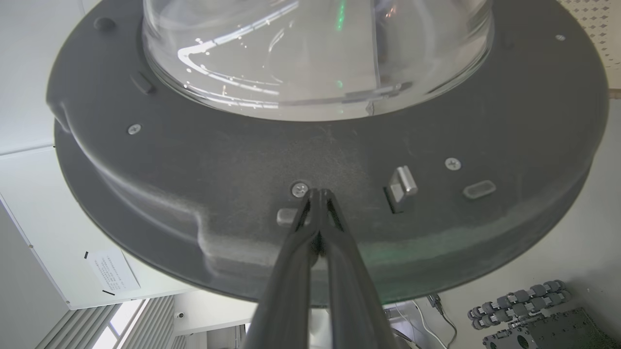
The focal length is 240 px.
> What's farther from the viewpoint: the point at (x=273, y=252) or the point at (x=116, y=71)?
The point at (x=116, y=71)
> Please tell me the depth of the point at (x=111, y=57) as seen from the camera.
Approximately 18 centimetres
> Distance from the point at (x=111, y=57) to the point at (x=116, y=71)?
Approximately 2 centimetres
